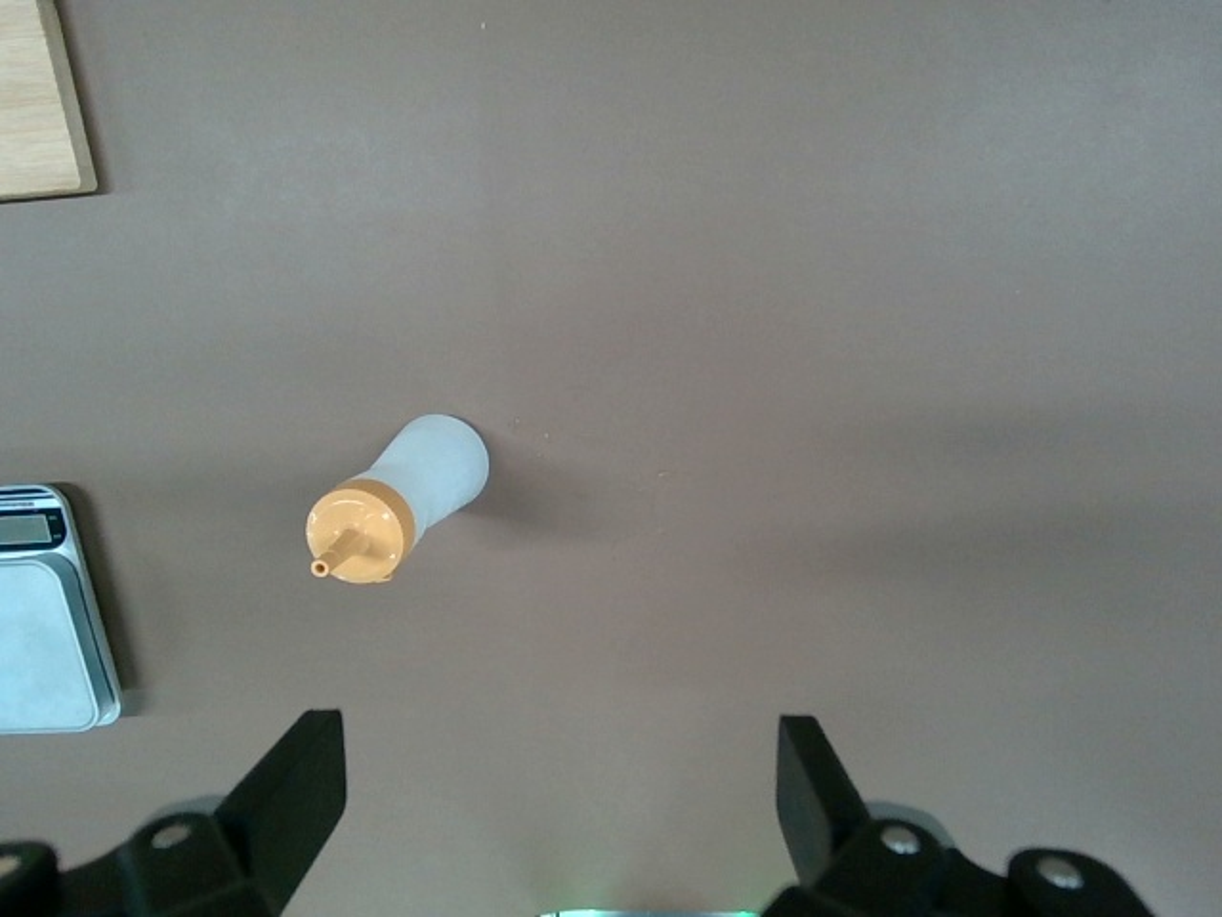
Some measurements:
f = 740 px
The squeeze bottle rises 18.0 cm from the table.
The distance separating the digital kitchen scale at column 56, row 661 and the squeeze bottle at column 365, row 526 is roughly 37.5 cm.
